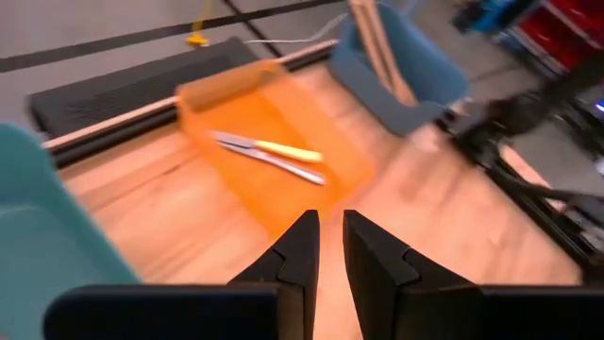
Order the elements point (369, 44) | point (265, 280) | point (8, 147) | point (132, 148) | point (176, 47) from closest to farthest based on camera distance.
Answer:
point (265, 280) < point (8, 147) < point (132, 148) < point (369, 44) < point (176, 47)

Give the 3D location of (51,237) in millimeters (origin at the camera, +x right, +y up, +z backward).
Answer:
(-262, -67, -313)

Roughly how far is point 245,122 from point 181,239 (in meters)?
0.215

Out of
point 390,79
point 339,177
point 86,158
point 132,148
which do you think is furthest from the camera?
point 390,79

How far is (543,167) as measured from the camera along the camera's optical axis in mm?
2715

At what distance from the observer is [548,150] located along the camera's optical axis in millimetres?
2936

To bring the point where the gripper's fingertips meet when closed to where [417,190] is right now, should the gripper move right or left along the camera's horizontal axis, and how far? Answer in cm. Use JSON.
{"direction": "right", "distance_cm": 20.7}

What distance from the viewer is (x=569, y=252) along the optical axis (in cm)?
67.9

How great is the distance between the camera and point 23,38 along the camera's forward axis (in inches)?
52.46

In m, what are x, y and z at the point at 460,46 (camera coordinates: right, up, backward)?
(1.650, 1.336, -3.212)

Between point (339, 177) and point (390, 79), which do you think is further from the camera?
point (390, 79)

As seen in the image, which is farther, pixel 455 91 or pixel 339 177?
pixel 455 91

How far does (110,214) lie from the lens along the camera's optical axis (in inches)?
13.77

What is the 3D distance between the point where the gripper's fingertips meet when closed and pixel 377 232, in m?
0.026

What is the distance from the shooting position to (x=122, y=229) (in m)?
0.347

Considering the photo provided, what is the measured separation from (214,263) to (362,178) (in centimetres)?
25.3

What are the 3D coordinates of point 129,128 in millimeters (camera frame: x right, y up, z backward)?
(-230, 58, -399)

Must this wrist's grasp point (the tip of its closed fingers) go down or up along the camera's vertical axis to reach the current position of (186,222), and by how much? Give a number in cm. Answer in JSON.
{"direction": "down", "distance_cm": 4.3}

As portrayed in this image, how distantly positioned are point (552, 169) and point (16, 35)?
151.68 inches

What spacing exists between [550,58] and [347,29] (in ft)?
13.795

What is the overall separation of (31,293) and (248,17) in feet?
6.956

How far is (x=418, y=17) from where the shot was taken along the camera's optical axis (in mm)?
3138

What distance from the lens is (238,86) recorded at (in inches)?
19.58

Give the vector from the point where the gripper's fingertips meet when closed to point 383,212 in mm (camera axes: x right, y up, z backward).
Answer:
(125, -50, -413)

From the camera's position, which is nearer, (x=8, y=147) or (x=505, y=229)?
(x=8, y=147)

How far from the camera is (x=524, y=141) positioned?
283.1cm

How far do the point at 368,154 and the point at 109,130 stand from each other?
419 millimetres
